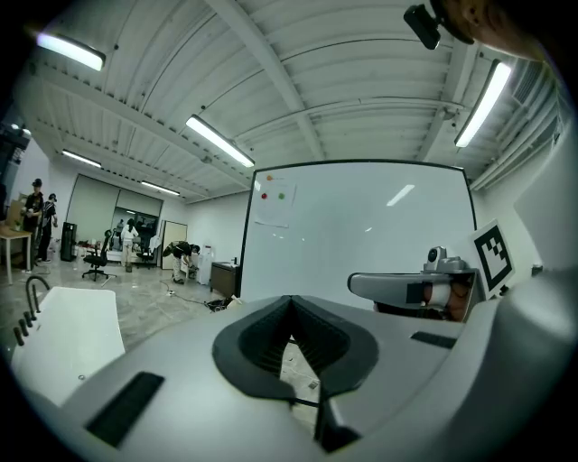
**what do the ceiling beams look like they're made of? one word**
Metal

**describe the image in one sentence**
A fisheye view over a gripper's black fingers shows a large whiteboard, a black-and-white square tag on the right, and people and an office chair in a bright room with strip lights.

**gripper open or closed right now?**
Closed, fingertips together

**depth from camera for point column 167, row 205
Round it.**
~4.0 meters

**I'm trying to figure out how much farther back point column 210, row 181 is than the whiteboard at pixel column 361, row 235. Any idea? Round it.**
~3.0 meters

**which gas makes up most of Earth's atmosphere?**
Nitrogen

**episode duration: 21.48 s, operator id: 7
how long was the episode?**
The episode lasted 21.48 s.

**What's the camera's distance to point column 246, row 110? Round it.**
~1.4 meters

